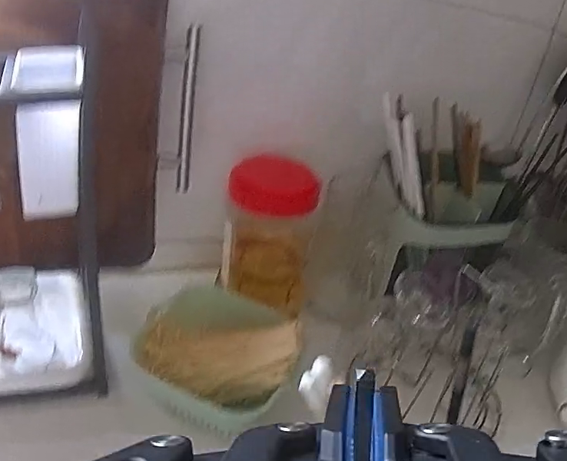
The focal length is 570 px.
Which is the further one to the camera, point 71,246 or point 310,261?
point 310,261

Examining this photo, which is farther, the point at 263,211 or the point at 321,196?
the point at 321,196

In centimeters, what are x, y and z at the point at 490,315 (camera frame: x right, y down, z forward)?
(21.5, 8.8, 57.0)

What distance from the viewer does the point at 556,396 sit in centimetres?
59.5

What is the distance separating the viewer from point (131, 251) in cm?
55.3

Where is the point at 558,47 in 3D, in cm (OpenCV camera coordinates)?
(35.2, -24.8, 66.6)

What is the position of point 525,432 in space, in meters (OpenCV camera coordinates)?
(0.262, 0.222, 0.566)

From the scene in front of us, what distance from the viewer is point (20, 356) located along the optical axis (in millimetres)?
512

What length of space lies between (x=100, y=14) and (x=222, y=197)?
26.1 cm

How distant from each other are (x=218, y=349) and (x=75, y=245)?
0.557 feet

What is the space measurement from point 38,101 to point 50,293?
1.016 ft

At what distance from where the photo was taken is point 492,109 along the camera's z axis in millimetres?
698

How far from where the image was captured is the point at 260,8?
53.8 cm

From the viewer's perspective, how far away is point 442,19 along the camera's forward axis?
1.971 feet

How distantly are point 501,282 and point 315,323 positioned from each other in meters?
0.22

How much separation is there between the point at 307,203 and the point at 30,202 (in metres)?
0.28

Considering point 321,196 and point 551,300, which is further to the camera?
point 321,196

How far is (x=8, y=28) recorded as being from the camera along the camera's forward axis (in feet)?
1.45

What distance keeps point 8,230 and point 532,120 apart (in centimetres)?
66.0

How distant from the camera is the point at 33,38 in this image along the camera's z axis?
452 mm

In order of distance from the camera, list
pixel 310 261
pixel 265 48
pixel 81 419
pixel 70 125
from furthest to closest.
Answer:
pixel 310 261, pixel 265 48, pixel 81 419, pixel 70 125

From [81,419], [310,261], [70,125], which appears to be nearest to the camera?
[70,125]

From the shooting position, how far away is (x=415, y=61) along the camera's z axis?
624 millimetres
